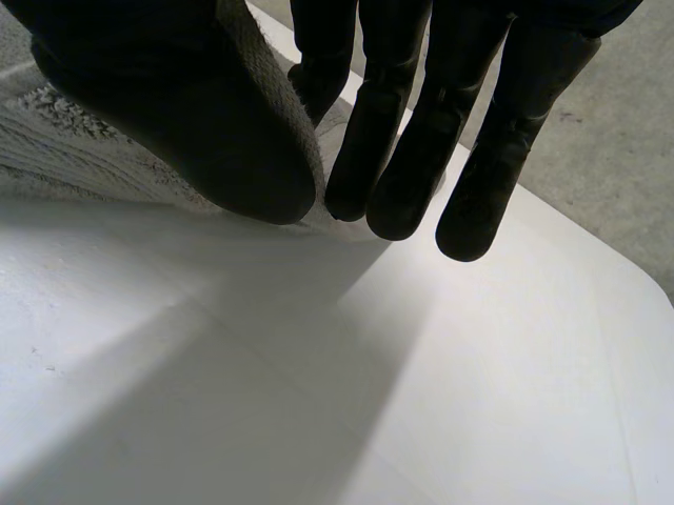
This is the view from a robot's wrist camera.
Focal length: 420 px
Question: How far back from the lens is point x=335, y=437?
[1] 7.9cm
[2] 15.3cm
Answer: [2] 15.3cm

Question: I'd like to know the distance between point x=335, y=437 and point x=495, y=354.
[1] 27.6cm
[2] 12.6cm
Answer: [2] 12.6cm

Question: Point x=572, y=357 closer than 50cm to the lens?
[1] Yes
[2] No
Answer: [1] Yes

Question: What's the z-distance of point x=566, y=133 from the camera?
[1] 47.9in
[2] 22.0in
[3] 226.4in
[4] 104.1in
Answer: [2] 22.0in

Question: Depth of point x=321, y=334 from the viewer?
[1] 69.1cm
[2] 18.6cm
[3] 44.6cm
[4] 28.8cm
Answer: [2] 18.6cm

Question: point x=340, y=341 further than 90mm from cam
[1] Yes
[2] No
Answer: [1] Yes

